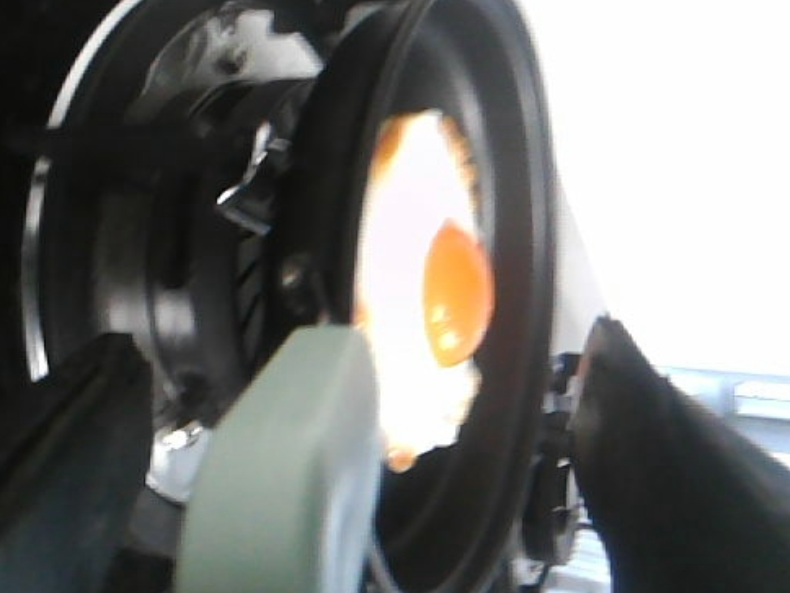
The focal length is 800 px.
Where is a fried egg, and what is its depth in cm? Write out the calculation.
Location: (423, 263)
Edge pixels: (416, 113), (431, 448)
Apparent size = √((431 - 416)² + (448 - 113)²) = 335 px
True size ≈ 10.2 cm
Distance = focal length × true size / apparent size = 800 × 10.2 / 335 = 24.4 cm
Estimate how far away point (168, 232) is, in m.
0.205
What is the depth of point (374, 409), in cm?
11.6
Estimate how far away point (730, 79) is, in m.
0.556
